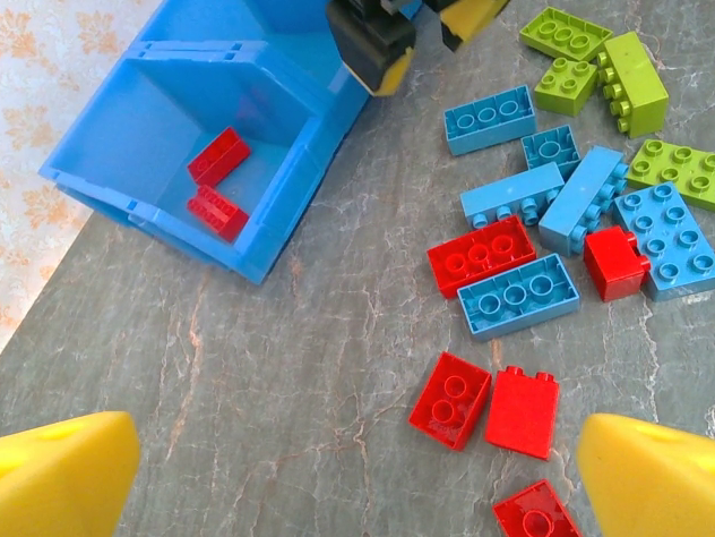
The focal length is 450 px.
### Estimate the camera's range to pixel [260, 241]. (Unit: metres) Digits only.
0.344

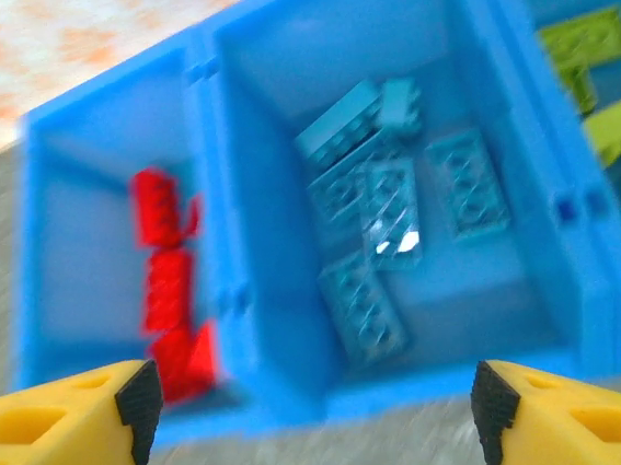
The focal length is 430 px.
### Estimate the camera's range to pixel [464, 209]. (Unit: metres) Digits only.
0.258

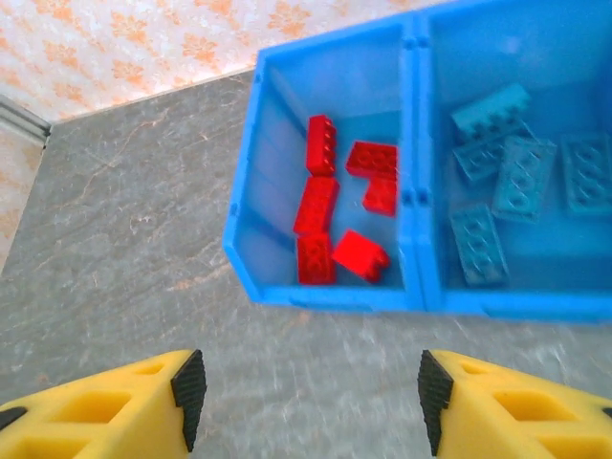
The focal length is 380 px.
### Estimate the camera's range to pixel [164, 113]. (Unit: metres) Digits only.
0.576

